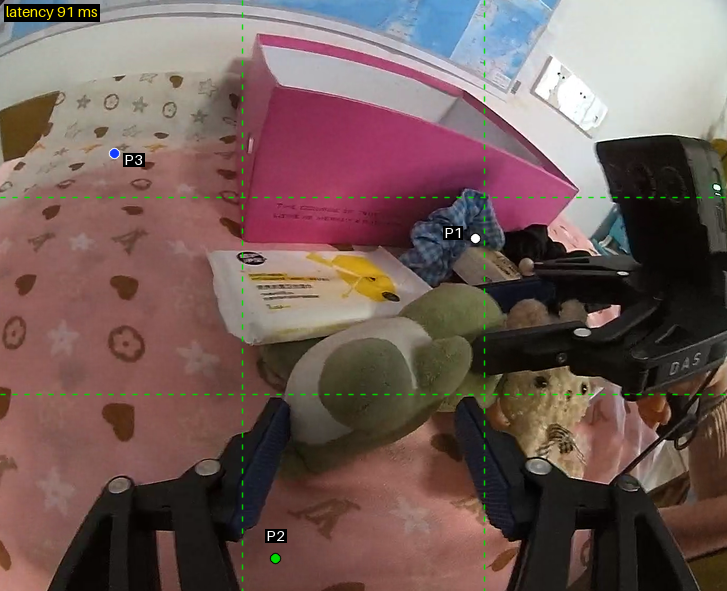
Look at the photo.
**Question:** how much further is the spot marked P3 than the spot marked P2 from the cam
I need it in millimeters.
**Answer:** About 135 millimetres

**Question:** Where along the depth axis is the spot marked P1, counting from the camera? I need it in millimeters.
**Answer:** About 243 millimetres

